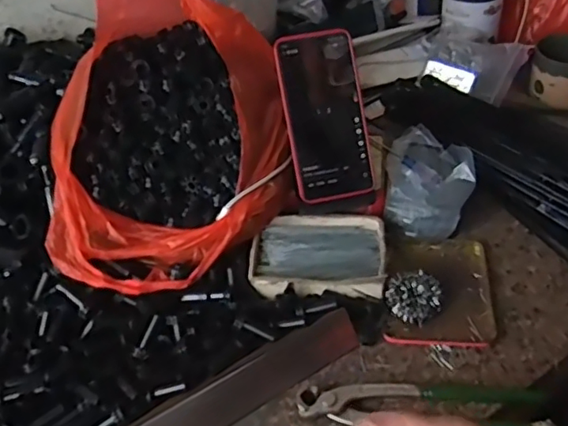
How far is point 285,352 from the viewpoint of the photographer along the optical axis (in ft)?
1.718

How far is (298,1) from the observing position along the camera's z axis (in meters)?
0.808

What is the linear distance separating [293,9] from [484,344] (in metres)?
0.520

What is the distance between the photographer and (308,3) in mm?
787

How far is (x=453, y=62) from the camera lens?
783 millimetres

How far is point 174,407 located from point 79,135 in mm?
255

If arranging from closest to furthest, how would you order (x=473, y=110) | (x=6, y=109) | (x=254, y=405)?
(x=254, y=405)
(x=6, y=109)
(x=473, y=110)

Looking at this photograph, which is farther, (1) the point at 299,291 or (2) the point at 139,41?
(2) the point at 139,41

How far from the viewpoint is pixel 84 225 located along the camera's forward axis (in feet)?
1.768

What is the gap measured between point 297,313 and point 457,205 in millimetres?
196

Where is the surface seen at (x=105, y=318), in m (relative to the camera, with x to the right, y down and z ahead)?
(-0.155, 0.092, 0.542)

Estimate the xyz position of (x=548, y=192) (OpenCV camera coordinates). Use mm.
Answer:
(276, -21, 587)

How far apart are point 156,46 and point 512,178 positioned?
40.6cm

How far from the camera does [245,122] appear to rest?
56.5 cm

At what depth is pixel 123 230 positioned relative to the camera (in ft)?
1.815

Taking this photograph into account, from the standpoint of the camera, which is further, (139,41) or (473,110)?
(473,110)

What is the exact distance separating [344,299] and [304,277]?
46 mm

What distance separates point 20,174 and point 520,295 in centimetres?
49.8

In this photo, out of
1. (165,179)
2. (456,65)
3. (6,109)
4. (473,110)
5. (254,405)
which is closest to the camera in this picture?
(254,405)

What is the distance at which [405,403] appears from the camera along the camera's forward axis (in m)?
0.486

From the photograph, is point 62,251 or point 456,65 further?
point 456,65

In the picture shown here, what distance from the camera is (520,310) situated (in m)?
0.538

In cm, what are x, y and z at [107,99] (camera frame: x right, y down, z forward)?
(-17.0, -11.2, 57.9)
